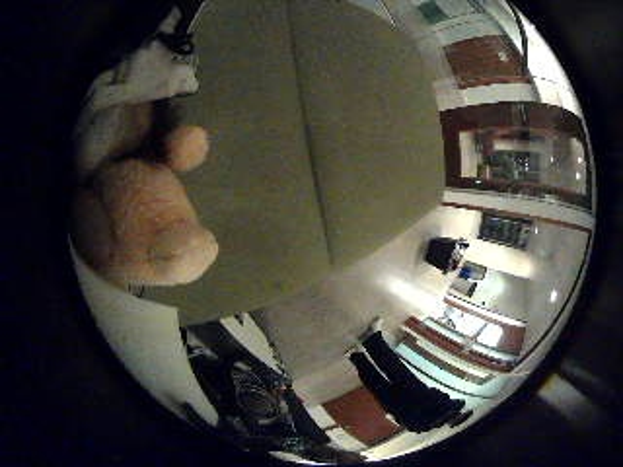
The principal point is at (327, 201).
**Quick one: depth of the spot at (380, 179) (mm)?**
298 mm

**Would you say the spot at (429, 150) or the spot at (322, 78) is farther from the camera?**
the spot at (429, 150)

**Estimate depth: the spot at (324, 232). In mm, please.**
245 mm

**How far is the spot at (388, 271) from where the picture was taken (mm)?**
1127 mm

